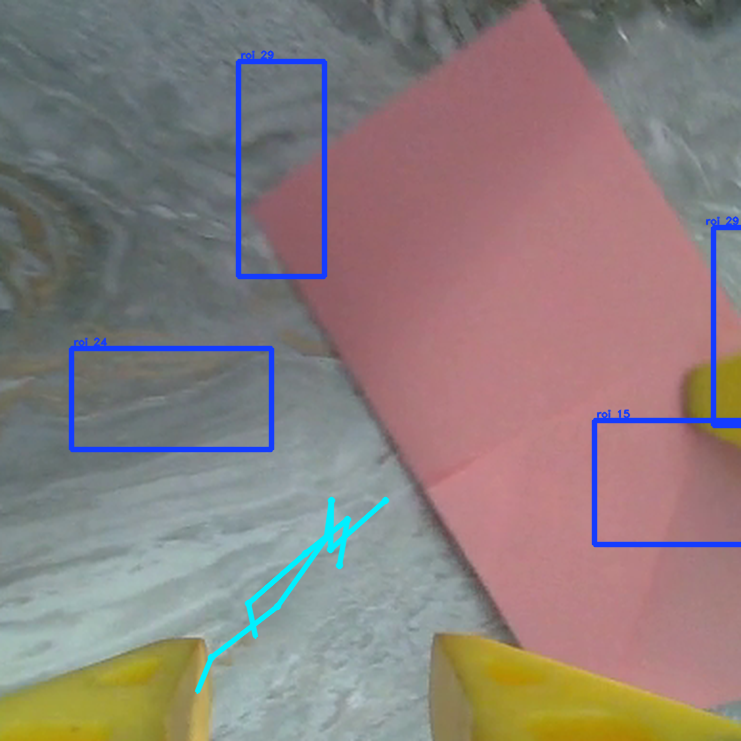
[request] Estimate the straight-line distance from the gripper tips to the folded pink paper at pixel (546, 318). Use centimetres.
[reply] approximately 15.0 cm
